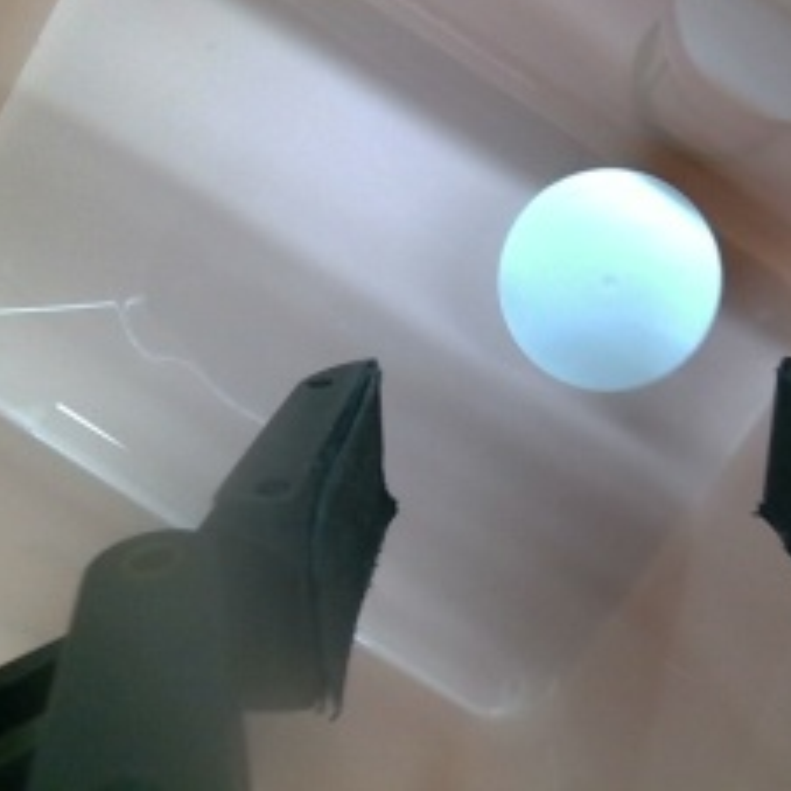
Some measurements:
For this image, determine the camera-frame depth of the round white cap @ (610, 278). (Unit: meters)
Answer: 0.137 meters
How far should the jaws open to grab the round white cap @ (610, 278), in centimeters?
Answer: 4.0 centimeters
